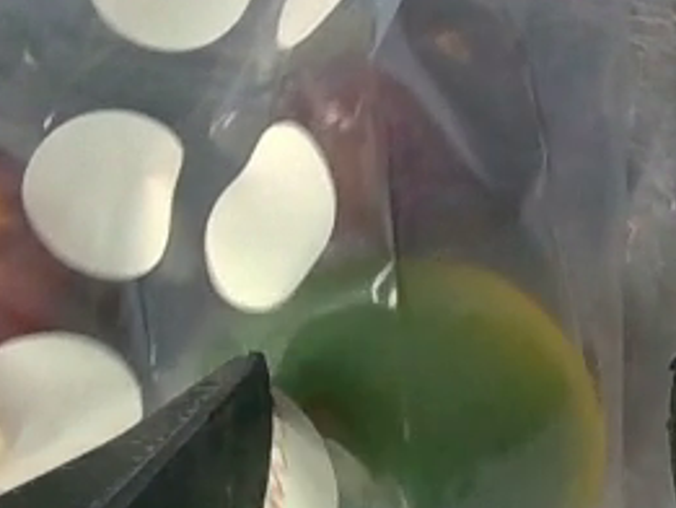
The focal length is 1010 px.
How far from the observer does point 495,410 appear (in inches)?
5.84

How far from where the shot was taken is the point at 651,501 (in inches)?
7.47

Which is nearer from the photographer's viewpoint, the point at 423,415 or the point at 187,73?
the point at 423,415

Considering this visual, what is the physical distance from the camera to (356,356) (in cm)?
15.0

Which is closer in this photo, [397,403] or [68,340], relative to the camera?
[397,403]

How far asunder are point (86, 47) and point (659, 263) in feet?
0.357

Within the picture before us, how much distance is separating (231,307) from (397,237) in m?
0.030

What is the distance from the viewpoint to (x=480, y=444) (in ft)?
0.483

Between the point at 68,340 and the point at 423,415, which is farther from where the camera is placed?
the point at 68,340

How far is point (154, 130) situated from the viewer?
0.176 meters

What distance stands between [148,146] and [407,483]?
72 mm

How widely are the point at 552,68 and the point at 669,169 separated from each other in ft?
0.095

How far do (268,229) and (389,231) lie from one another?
0.020m

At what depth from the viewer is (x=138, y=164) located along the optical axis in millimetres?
175

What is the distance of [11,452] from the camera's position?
167 millimetres

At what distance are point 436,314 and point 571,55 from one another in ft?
0.220

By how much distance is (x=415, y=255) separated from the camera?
0.150 metres

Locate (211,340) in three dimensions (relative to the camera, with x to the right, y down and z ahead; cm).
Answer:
(-2.0, 1.4, 16.7)

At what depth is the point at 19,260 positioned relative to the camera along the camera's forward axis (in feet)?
0.561

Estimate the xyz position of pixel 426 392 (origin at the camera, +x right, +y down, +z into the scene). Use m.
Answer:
(0.013, 0.020, 0.147)

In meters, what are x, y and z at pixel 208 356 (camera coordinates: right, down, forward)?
(-0.020, 0.016, 0.168)
